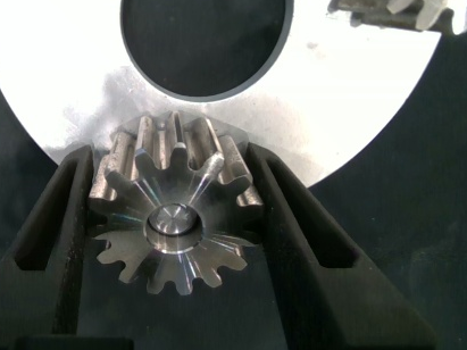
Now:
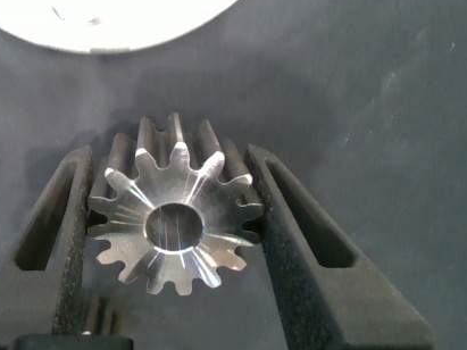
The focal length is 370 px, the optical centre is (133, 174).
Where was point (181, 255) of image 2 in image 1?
moved
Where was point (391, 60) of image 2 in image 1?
[425, 238]
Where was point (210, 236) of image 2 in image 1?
moved
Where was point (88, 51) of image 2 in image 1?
hidden
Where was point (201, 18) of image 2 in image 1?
hidden
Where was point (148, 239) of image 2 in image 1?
moved
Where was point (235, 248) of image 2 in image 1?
on the gripper
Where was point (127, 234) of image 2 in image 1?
moved
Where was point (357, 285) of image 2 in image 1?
on the gripper
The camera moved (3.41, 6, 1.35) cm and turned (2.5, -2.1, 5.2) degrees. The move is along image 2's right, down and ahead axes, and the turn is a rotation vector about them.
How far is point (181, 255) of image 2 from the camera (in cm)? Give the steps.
Match in image 1: it moved, so can't triangulate
Depth by eye ≈ 10.6 cm
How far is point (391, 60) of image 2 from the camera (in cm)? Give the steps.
Match in image 1: (425, 238)
Lens distortion: small
Without the rotation = (425, 238) rotated by (-2.5, 2.1, -5.2) degrees = (455, 228)
Disparity in y = 228 - 60 = 168 px
Pixels from centre = 228 - 174 = 54 px
Depth = (focal length · move down - pixels from centre · move ahead) / disparity = (370 · 6 - 54 · 1.35) / 168 = (2220 - 72.9) / 168 = 2147.1 / 168 = 12.8 cm
